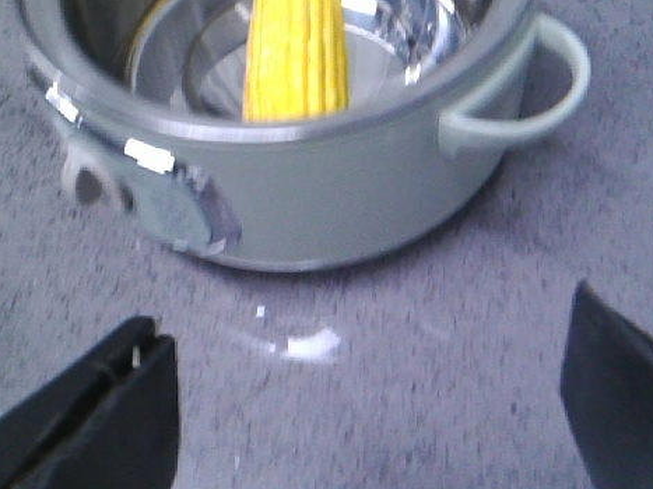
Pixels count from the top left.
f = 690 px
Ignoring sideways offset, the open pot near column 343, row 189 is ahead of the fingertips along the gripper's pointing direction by 0.161 metres.
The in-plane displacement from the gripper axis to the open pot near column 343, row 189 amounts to 0.008 metres left and 0.034 metres down.
